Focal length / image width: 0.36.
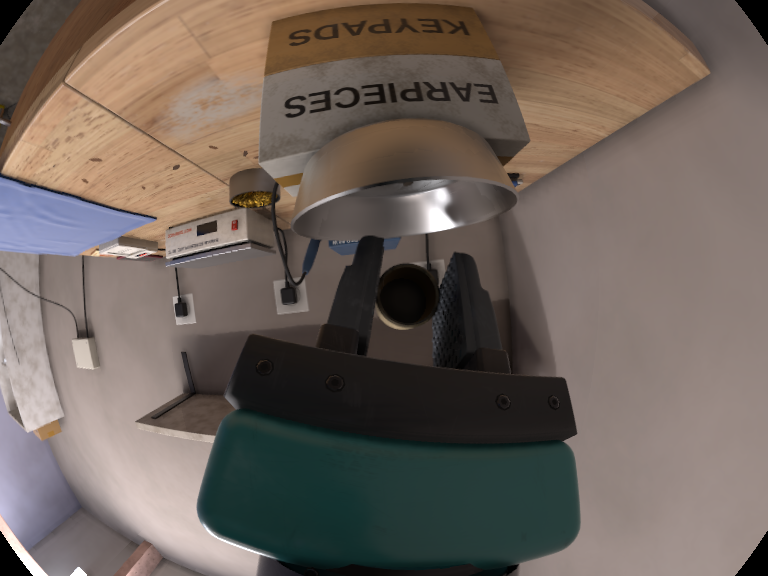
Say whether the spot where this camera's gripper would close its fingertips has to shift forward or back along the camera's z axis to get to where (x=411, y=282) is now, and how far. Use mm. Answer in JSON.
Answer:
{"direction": "forward", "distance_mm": 19}

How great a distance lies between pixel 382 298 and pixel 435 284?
3.2 centimetres

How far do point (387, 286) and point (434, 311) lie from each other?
3.3cm

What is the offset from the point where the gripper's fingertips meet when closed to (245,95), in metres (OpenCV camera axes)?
(-0.117, -0.139, 0.021)

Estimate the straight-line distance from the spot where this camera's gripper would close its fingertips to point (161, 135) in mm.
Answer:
245

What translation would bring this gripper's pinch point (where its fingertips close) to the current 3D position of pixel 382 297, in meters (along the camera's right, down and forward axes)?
(-0.014, 0.011, 0.016)

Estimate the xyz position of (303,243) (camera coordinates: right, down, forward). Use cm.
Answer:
(-19.1, -10.5, 62.4)

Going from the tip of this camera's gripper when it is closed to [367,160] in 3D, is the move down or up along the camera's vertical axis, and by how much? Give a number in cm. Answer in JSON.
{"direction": "up", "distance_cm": 3.1}

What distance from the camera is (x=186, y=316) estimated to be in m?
0.622

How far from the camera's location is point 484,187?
0.411 ft

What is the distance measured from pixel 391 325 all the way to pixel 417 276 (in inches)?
1.12

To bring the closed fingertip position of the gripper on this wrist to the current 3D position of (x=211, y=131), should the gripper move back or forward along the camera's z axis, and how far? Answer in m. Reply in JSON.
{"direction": "forward", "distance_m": 0.051}

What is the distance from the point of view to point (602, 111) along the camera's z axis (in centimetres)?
18.0

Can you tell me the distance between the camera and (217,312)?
0.625 meters

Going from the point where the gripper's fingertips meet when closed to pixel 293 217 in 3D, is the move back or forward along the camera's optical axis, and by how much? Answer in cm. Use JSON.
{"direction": "back", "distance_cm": 3.8}

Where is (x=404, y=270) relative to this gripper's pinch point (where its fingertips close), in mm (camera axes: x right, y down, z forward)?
(-3, -2, 5)

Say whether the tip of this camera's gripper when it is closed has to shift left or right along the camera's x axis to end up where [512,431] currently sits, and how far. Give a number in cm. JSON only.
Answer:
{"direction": "right", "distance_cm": 1.9}

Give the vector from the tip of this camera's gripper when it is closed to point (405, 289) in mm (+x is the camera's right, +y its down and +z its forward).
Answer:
(-1, 7, 18)

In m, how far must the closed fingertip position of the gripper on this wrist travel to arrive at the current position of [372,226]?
0.048

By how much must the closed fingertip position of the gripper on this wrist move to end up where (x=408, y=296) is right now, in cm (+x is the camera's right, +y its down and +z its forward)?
(0.0, 1.1, 1.7)
